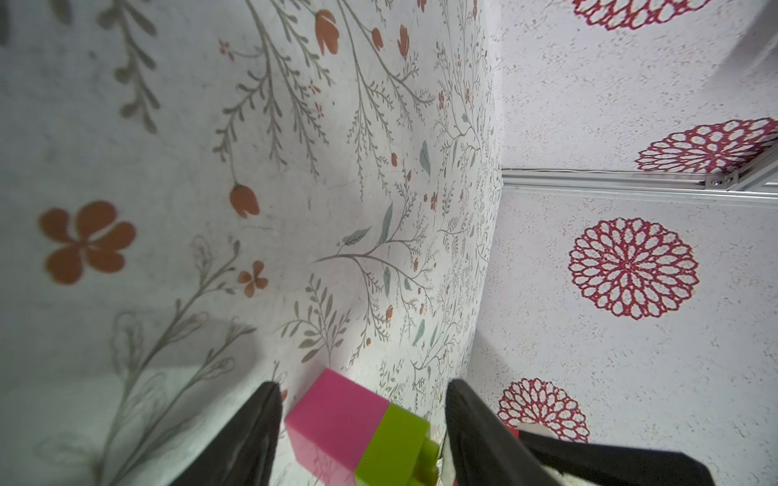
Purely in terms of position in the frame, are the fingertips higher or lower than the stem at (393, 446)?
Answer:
The fingertips are higher in the frame.
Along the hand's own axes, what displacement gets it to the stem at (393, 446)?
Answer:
It needs 0.9 centimeters to the right, 2.5 centimeters down and 0.3 centimeters back.
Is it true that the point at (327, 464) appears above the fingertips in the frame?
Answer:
No.
